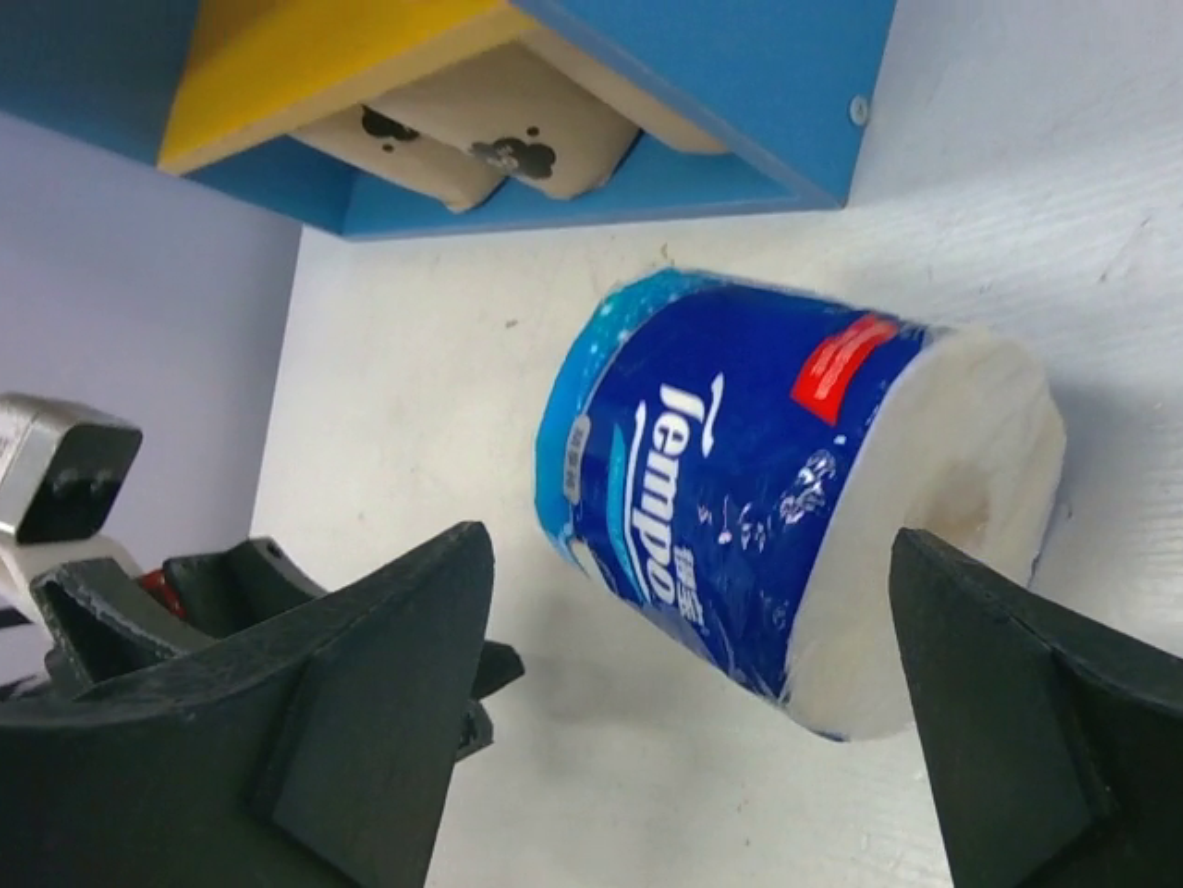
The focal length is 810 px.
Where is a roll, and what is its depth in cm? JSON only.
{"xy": [779, 424], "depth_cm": 17.0}
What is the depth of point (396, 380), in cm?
55.2
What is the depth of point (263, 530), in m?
0.686
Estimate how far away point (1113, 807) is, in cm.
7.1
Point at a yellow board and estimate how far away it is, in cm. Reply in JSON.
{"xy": [294, 60], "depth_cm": 35.1}
